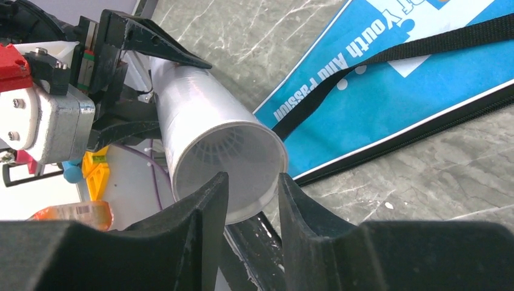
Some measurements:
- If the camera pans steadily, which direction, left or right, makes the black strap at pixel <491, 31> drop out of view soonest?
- left
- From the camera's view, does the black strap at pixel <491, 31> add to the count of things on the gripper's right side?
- yes
